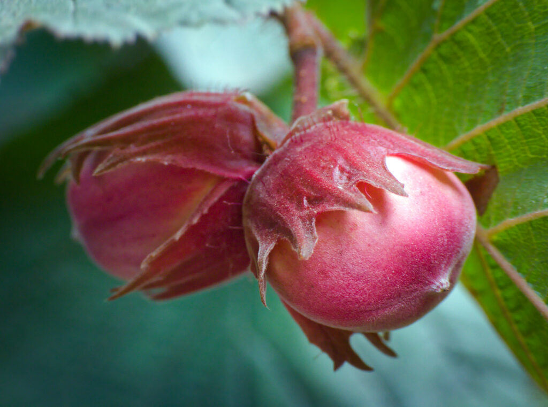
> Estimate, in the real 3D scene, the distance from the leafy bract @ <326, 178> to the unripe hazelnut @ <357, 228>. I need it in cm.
0.5
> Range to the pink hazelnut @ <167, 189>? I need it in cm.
6.8
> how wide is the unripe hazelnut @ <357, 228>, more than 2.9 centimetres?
no
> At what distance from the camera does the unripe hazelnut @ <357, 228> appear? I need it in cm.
5.8
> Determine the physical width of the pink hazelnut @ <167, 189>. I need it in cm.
1.8
